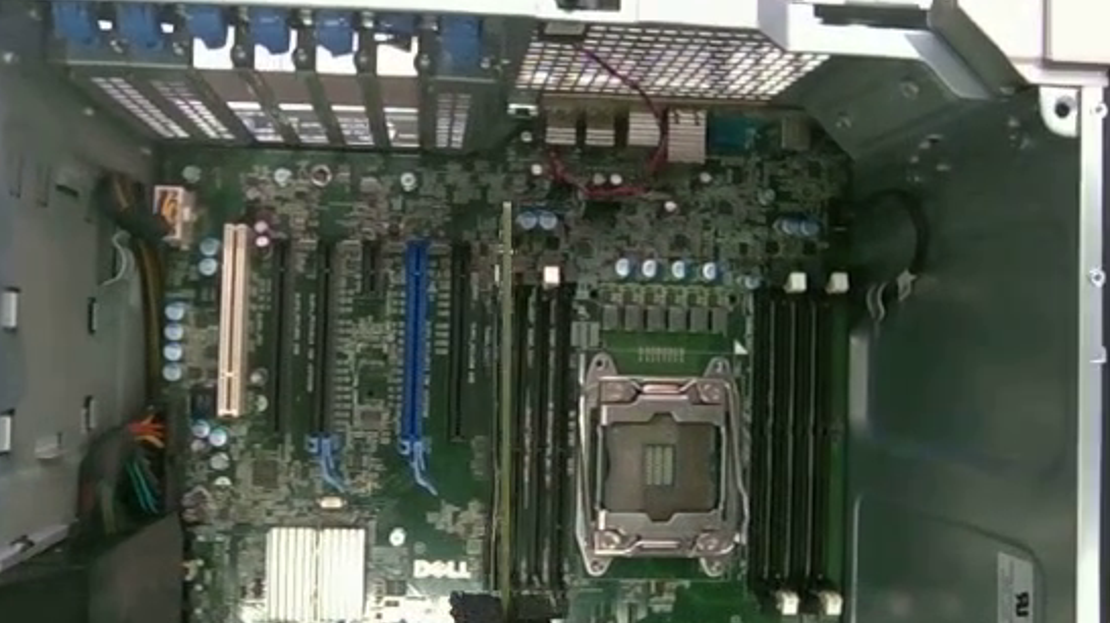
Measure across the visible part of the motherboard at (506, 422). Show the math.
Actual size ≈ 31.1 cm
Edges: (171, 430), (842, 415)
Size in pixels = √((842 - 171)² + (430 - 415)²) = 671 px
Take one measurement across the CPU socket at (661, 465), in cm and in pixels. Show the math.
Actual size ≈ 8.3 cm
Edges: (661, 377), (661, 556)
Size in pixels = 556 - 377 = 179 px
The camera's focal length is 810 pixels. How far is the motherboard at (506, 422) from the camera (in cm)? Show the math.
Depth = focal length · actual size / size in pixels = 810 · 31.1 / 671 = 37.5 cm
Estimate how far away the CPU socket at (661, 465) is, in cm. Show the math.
Depth = focal length · actual size / size in pixels = 810 · 8.3 / 179 = 37.6 cm
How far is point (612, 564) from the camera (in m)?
0.374
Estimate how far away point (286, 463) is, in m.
0.368
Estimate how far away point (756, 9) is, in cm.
23.0
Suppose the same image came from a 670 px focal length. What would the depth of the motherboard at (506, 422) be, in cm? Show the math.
Depth = focal length · actual size / size in pixels = 670 · 31.1 / 671 = 31.1 cm
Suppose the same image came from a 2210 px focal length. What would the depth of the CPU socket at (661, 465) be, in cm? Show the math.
Depth = focal length · actual size / size in pixels = 2210 · 8.3 / 179 = 102.5 cm
